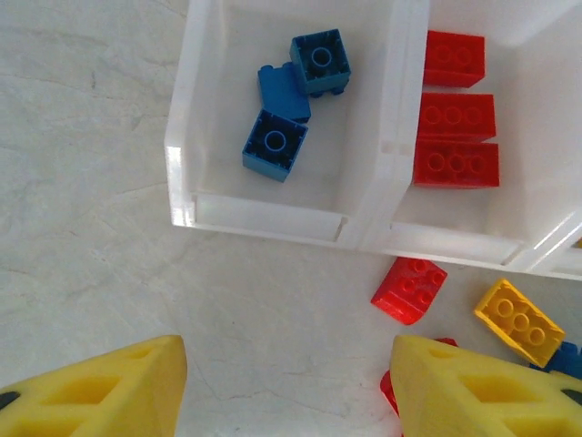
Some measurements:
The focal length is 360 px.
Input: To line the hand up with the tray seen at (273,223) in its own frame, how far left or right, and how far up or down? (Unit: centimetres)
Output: 0.8 to the left / 2.8 down
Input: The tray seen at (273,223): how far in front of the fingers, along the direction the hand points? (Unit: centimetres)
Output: 13.1
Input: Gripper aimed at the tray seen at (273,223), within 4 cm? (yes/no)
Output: Yes.
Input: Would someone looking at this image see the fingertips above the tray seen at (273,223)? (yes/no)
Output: No.
